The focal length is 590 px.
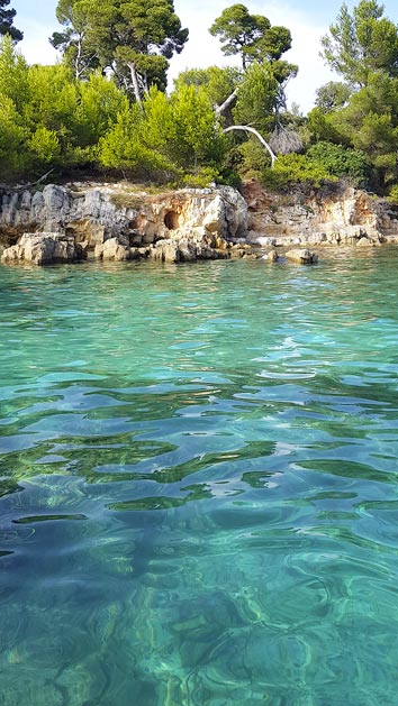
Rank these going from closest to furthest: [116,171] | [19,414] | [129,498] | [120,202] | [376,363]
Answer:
1. [129,498]
2. [19,414]
3. [376,363]
4. [120,202]
5. [116,171]

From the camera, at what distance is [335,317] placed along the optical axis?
956cm

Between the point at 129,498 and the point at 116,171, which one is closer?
the point at 129,498

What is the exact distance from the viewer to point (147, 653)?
2095 mm

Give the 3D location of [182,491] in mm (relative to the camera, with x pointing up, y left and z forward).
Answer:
(-797, 93, 3422)

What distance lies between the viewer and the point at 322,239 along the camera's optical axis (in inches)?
1277

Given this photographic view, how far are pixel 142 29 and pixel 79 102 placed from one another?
12.9 metres

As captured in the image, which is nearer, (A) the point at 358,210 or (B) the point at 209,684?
(B) the point at 209,684

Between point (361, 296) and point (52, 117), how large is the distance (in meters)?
24.8

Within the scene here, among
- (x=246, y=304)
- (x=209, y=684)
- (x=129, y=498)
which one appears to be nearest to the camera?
(x=209, y=684)

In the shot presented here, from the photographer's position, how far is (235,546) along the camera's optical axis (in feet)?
9.24

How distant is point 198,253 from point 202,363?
17.0m

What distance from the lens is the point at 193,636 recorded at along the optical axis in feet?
7.11

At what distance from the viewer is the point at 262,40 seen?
46019 mm

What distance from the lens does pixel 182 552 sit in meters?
2.77

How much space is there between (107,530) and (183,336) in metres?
5.48

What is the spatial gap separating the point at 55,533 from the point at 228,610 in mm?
1047

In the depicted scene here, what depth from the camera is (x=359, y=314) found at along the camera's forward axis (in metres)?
9.73

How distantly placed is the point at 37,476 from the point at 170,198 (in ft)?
86.4

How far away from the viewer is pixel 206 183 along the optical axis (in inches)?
1222

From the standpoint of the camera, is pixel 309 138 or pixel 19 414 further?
pixel 309 138

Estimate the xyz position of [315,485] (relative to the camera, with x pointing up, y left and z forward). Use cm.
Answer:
(-77, -68, 344)

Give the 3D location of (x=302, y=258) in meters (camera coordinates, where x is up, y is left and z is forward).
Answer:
(3.28, -3.62, 20.60)
